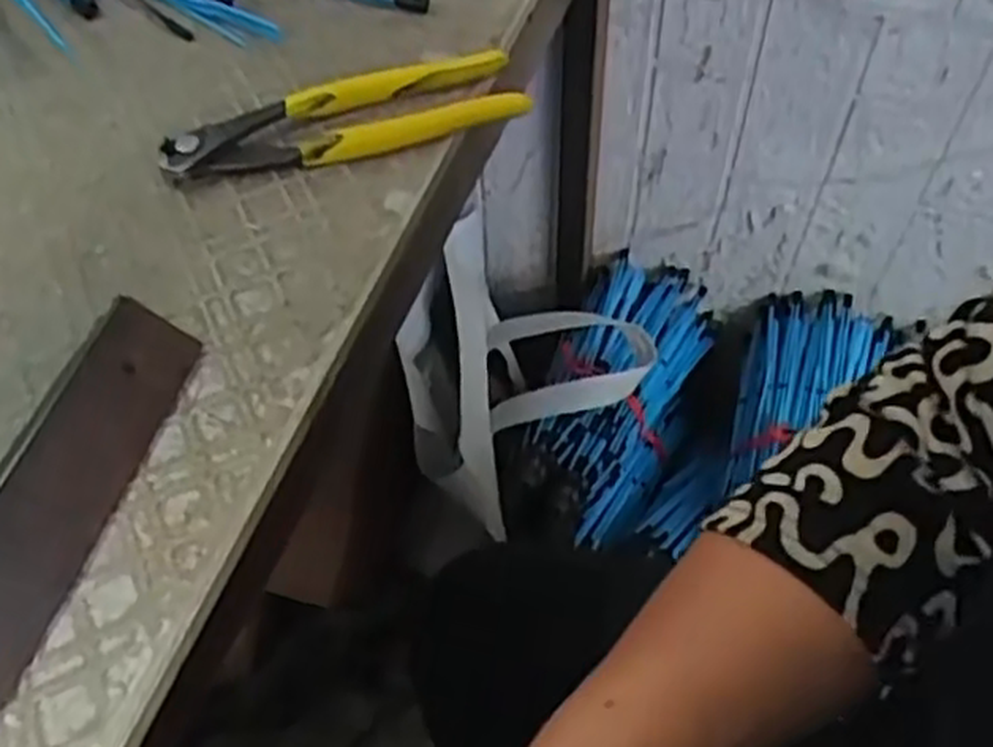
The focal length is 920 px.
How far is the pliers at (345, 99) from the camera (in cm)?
42.4
